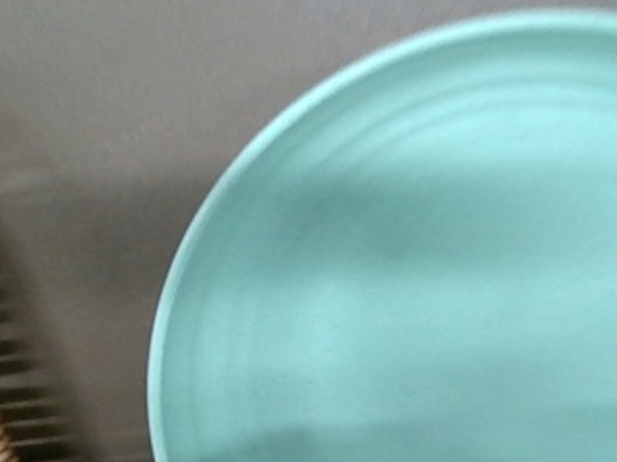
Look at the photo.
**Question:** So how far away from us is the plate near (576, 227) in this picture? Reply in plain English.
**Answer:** Close to 19 centimeters.

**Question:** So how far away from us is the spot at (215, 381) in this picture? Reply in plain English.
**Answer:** Close to 21 centimeters.

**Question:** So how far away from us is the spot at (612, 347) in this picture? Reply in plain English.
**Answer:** Close to 20 centimeters.

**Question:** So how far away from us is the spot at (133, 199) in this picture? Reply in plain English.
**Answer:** Close to 21 centimeters.

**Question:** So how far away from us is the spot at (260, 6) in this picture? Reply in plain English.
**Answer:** Close to 20 centimeters.

